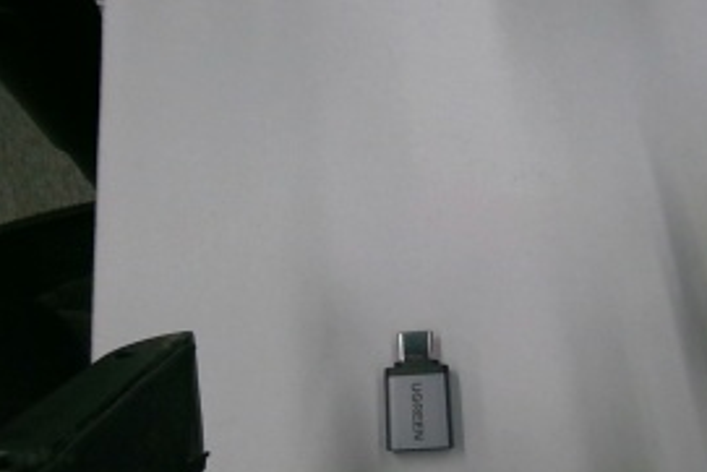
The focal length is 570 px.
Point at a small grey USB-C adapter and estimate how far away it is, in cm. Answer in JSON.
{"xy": [418, 379], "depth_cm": 12.5}
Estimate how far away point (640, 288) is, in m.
0.134
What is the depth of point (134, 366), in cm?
7.5
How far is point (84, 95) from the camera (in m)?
0.312
